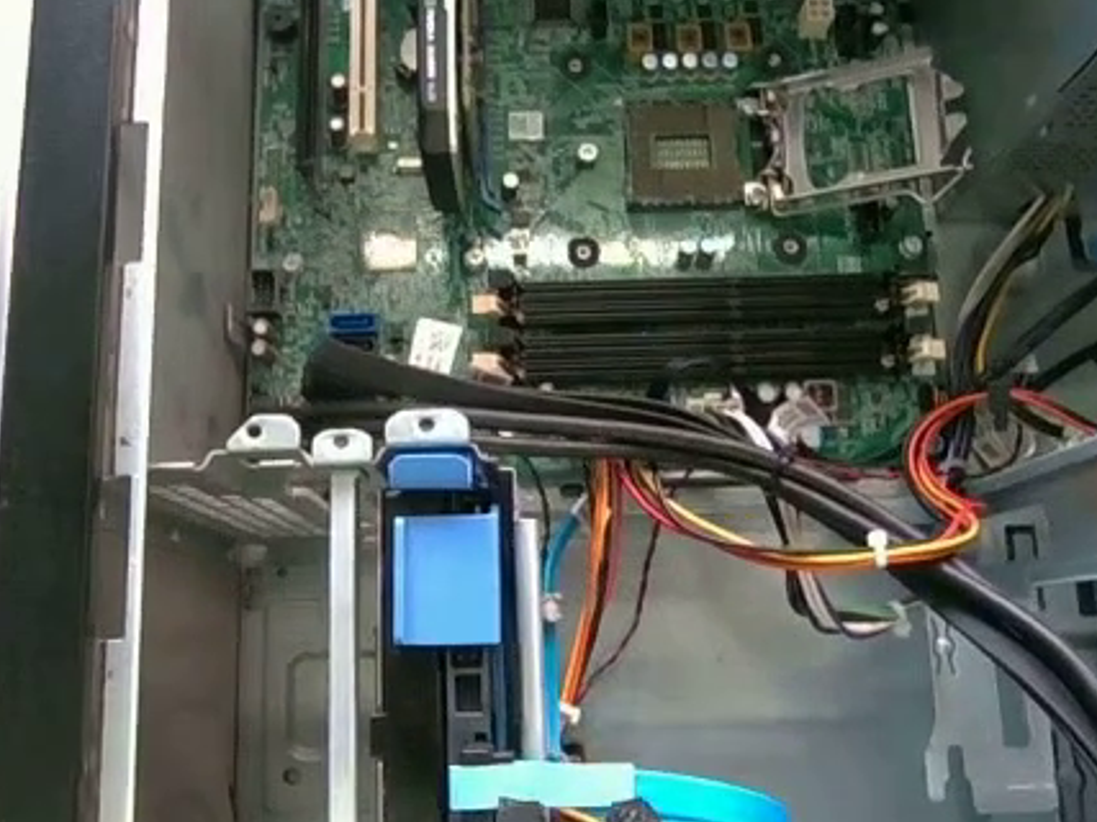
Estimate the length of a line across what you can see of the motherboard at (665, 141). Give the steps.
Physical size ~ 25.1 cm
Opposite edges: (259, 105), (958, 168)
Size in the image = sqrt((958 - 259)**2 + (168 - 105)**2) = 702 px
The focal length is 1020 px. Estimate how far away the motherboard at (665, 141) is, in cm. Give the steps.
Depth = focal length * physical size / size in the image = 1020 * 25.1 / 702 = 36.5 cm
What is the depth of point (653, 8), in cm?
38.6
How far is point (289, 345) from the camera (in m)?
0.361
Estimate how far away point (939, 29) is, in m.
0.367
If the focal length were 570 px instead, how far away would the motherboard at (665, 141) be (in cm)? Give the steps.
Depth = focal length * physical size / size in the image = 570 * 25.1 / 702 = 20.4 cm
